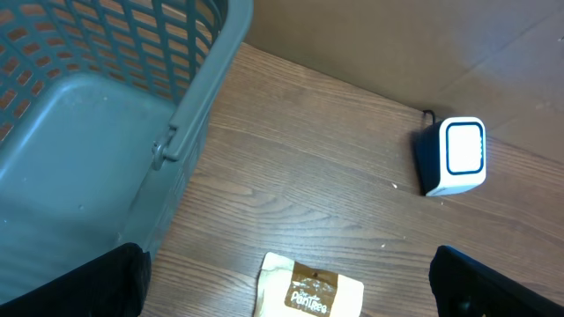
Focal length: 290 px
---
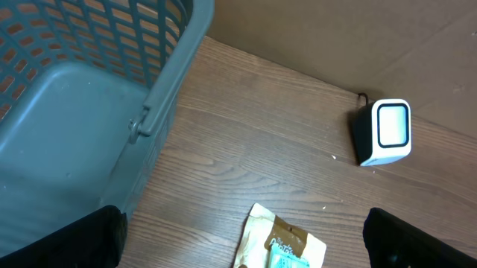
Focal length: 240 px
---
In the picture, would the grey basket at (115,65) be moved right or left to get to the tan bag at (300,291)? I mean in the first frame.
right
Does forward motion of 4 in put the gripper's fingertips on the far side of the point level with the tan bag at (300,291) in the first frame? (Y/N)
N.
